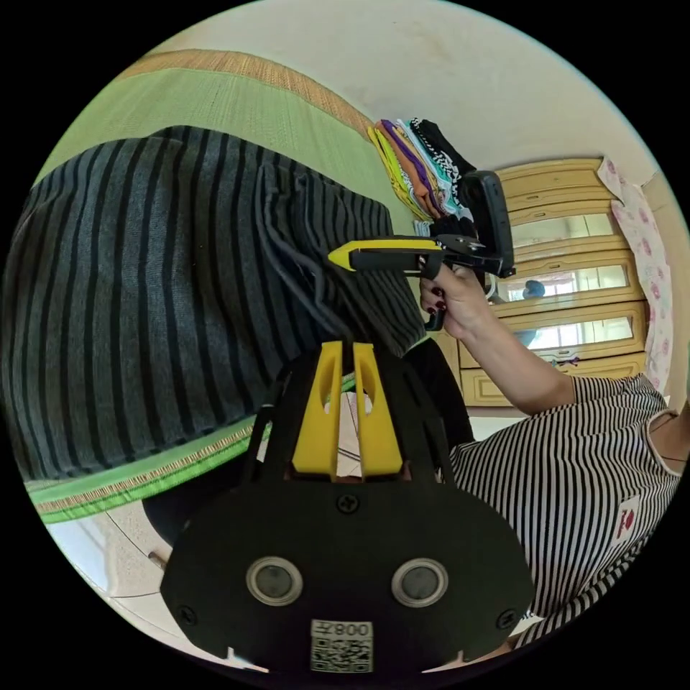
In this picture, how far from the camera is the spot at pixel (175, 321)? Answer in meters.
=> 0.160
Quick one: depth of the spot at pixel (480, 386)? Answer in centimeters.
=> 185.0
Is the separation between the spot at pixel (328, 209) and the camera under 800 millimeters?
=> Yes
